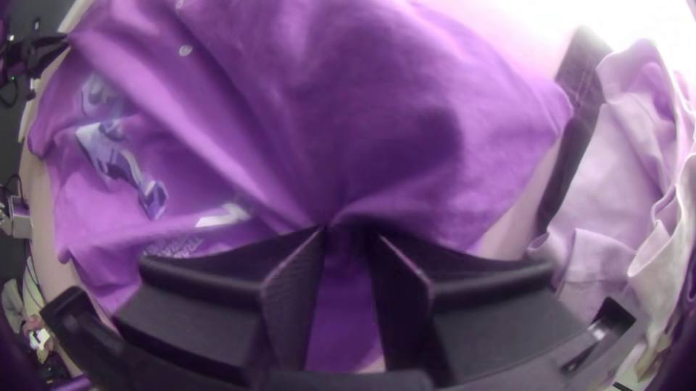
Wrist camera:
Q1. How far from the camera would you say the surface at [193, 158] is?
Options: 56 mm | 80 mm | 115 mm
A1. 115 mm

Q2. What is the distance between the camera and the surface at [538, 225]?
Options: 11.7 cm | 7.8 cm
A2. 11.7 cm

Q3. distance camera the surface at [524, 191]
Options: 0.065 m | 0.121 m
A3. 0.121 m

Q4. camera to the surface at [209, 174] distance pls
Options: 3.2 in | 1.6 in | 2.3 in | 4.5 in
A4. 4.5 in

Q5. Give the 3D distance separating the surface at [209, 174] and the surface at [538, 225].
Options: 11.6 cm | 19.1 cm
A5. 19.1 cm

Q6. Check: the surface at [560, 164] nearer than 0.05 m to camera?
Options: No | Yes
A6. No

